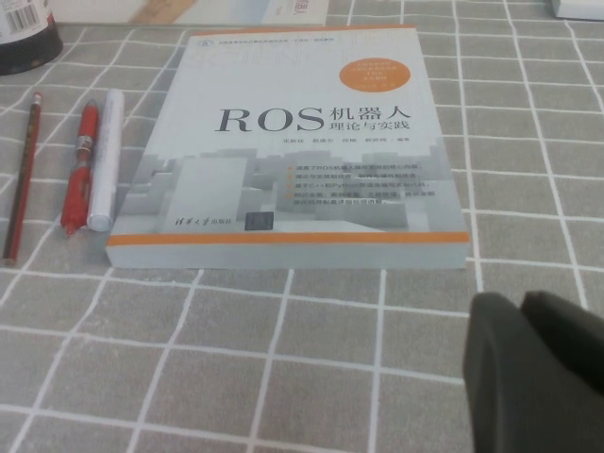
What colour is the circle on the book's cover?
The circle on the cover is orange.
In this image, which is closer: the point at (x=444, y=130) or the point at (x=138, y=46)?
The point at (x=444, y=130).
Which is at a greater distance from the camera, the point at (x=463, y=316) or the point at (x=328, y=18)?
The point at (x=328, y=18).
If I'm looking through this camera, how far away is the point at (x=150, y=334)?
274 millimetres.
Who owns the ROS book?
Can't tell from the photo.
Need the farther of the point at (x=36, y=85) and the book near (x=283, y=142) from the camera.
The point at (x=36, y=85).
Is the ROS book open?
No, the ROS book is closed.
